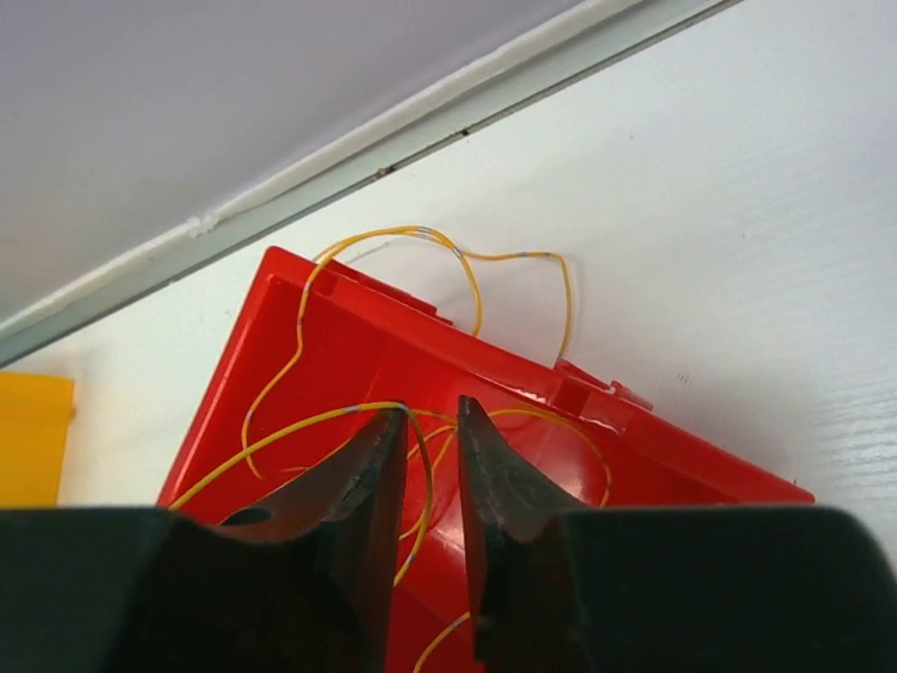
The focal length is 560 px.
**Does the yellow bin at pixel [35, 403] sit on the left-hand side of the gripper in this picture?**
yes

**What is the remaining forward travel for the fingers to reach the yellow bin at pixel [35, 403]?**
12.6 centimeters

